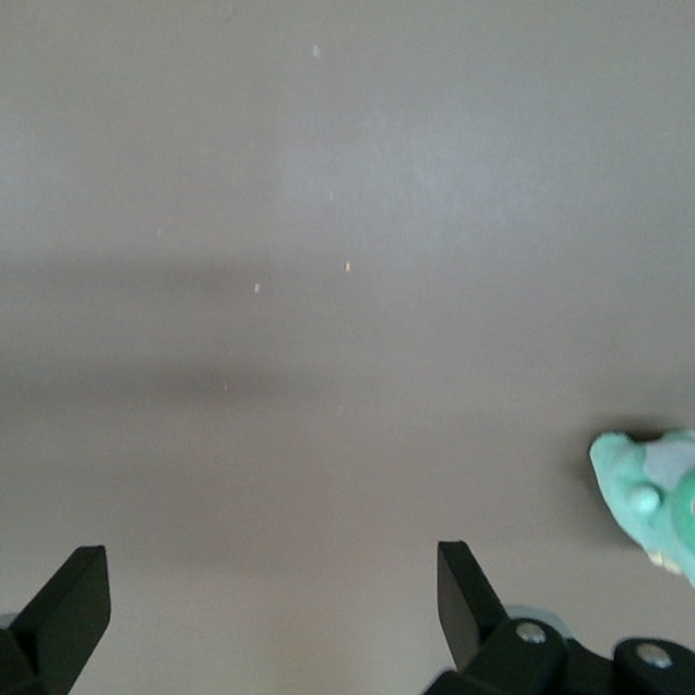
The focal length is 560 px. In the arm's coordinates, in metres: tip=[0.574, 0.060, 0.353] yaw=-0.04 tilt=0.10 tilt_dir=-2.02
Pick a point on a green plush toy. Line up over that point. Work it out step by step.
Green plush toy: at (685, 493)
Going straight down, the gripper lands at: (310, 334)
Gap right in the image ≈ 0.279 m
Gap up in the image ≈ -0.097 m
Image right, in the arm's axes = (cos(yaw), sin(yaw)) = (cos(-0.04), sin(-0.04)) = (0.999, -0.040)
Image up, in the arm's axes = (-sin(yaw), cos(yaw)) = (0.040, 0.999)
Move = gap right · image right + gap up · image up = 0.279 · (0.999, -0.040) + (-0.097) · (0.040, 0.999) = (0.275, -0.108) m
Goal = tip + move = (0.574, 0.060) + (0.275, -0.108) = (0.849, -0.048) m
Distance to move = √(0.275² + (-0.108)²) = 0.295 m
Lined up to begin with (within 0.02 m)? 0.295 ≥ 0.02, so no
